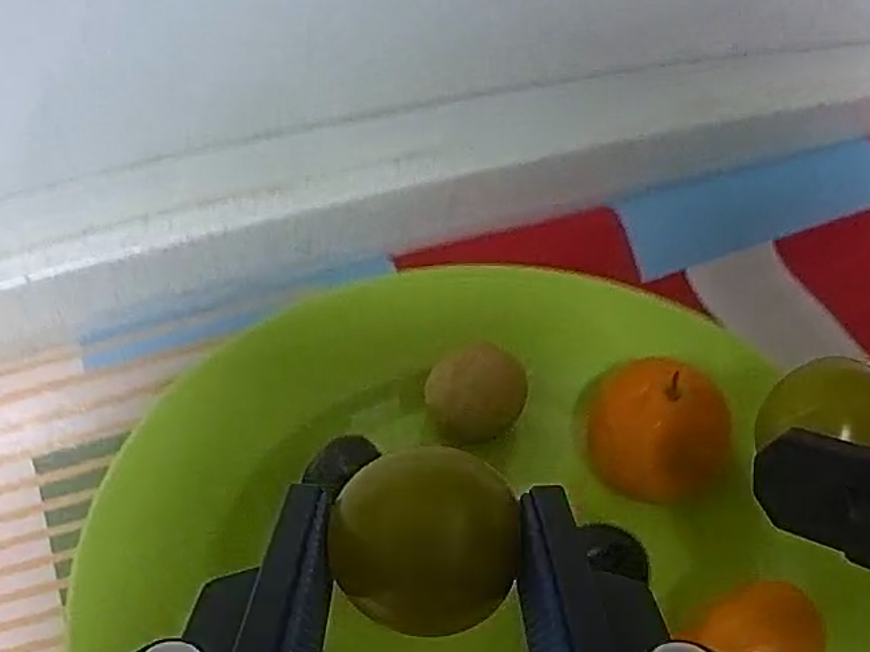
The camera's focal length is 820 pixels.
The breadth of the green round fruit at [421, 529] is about 2.6 centimetres.
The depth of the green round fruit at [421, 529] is 10.5 centimetres.
